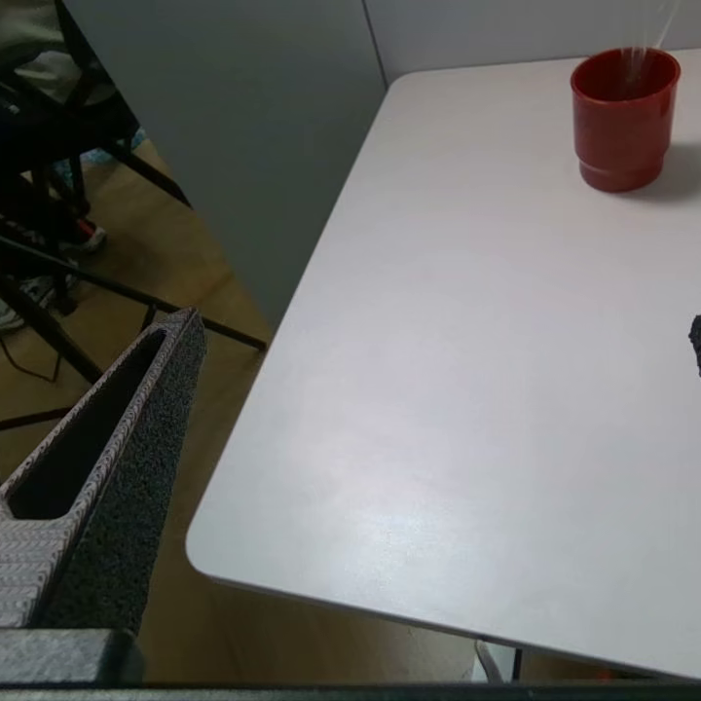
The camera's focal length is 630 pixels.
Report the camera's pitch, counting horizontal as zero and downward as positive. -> 49°
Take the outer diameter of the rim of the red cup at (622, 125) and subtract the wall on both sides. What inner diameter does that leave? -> 7.3 cm
